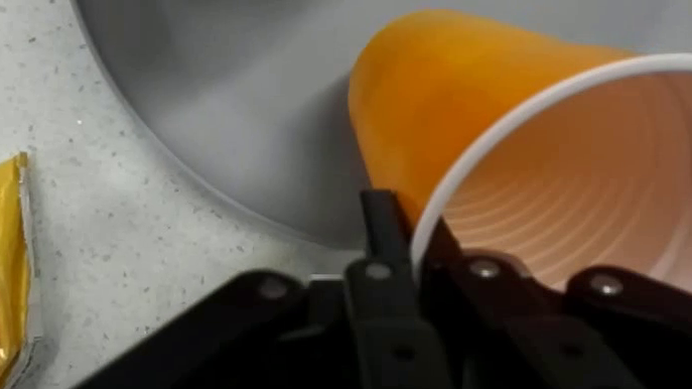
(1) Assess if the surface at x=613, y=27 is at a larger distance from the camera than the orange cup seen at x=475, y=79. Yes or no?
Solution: Yes
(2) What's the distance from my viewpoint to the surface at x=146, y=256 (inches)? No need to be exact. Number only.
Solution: 12
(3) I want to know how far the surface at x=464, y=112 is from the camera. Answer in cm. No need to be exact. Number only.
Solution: 15
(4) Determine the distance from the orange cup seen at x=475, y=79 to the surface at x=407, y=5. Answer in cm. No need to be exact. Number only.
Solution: 13
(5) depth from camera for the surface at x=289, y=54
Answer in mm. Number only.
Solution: 281
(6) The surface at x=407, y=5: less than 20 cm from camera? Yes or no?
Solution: No
